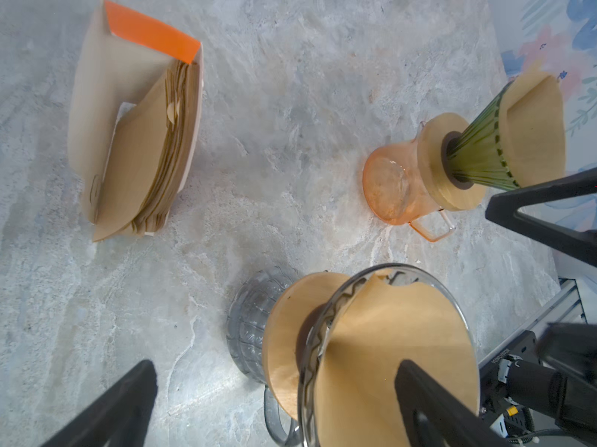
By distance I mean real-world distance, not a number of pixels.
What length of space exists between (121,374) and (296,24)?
0.421 m

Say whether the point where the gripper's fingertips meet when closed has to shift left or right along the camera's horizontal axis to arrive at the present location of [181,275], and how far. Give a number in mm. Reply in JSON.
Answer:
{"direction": "left", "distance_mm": 109}

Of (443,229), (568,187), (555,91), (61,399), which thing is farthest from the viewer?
(443,229)

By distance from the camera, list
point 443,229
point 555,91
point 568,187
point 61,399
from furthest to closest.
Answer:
point 443,229 > point 555,91 > point 61,399 > point 568,187

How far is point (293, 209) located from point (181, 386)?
20.8 cm

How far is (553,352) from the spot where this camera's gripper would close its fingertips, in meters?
0.100

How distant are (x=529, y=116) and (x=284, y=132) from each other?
0.238 m

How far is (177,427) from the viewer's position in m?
0.224

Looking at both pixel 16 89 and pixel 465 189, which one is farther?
pixel 465 189

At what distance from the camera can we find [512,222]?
170mm

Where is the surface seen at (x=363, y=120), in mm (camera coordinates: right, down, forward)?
(90, -137, 370)

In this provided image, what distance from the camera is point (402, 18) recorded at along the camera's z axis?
1.417 ft

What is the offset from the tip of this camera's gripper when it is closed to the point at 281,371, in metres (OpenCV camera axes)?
(-0.004, 0.038, 0.070)

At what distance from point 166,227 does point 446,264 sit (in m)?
0.409

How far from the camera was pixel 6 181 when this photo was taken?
0.614 ft

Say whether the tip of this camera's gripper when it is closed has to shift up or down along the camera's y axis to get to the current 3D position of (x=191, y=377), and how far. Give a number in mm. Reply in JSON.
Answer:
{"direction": "down", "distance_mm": 88}

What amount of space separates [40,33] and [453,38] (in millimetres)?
604

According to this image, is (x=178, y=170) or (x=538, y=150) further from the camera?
(x=538, y=150)

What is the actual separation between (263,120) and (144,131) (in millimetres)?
143

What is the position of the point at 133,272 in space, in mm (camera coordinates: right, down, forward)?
(-155, 43, 221)

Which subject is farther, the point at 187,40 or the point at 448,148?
the point at 448,148

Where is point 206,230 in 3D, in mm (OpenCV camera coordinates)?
(-98, 7, 256)

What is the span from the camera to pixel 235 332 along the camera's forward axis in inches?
9.22

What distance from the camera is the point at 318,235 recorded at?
1.039ft

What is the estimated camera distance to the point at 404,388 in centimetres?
9.0

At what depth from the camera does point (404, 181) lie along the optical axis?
0.982 feet

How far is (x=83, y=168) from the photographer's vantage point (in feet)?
0.535
